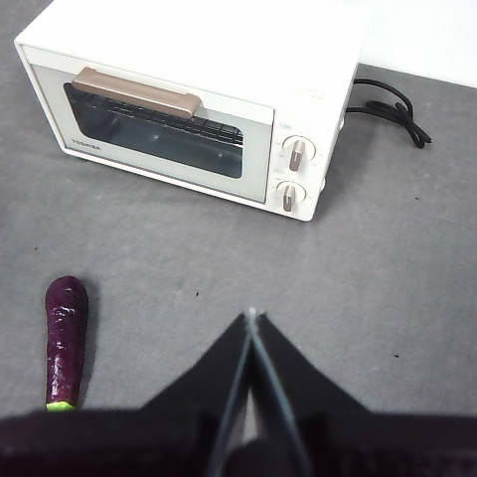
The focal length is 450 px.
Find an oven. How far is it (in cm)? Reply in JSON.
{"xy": [199, 99], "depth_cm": 47.1}
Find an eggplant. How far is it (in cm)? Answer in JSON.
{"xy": [65, 341], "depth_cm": 47.9}
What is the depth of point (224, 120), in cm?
49.0
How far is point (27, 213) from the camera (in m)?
0.603
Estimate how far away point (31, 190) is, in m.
0.624
